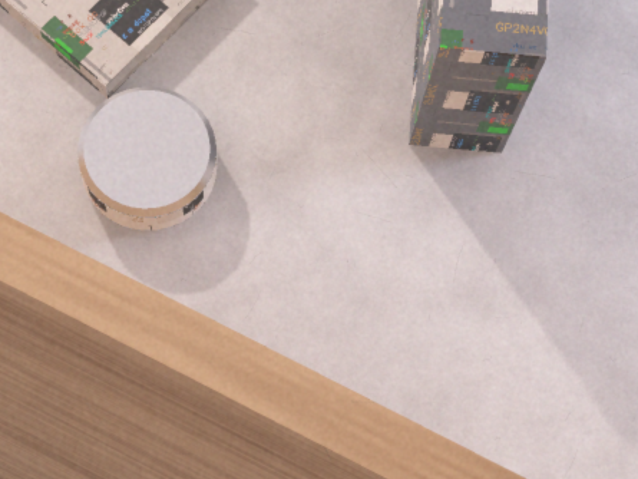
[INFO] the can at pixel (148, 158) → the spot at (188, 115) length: 3.7cm
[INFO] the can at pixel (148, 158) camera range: 94.9cm
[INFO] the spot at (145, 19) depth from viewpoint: 99.2cm
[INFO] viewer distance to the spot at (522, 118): 100.9cm
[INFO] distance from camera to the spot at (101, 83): 98.1cm
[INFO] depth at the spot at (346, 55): 101.6cm
